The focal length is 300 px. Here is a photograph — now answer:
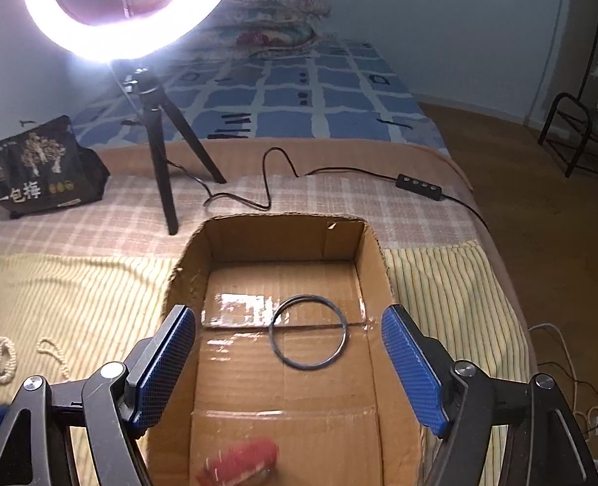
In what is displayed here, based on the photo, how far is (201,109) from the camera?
622 millimetres

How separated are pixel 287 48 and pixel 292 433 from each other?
3.460 feet

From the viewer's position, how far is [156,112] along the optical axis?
11.43 inches

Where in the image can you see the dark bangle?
(308, 332)

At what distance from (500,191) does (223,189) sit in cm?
104.9

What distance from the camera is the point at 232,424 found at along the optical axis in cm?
20.8

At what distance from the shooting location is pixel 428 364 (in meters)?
0.078

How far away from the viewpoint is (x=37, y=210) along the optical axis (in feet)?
1.182

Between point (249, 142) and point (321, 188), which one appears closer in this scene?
point (321, 188)

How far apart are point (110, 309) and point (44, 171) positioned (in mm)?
264

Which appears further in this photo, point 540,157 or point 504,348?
point 540,157

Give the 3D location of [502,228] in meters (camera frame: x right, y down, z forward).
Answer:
(0.675, -0.039, 0.838)

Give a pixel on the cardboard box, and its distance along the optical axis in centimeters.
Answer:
(373, 256), 26.5 centimeters

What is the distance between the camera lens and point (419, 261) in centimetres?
32.2

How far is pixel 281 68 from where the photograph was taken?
82.2cm

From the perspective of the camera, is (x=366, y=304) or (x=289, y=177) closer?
(x=366, y=304)

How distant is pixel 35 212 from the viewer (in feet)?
1.193

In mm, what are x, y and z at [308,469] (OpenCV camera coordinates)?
(9, 175, 186)

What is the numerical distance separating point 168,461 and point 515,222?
1.117 m
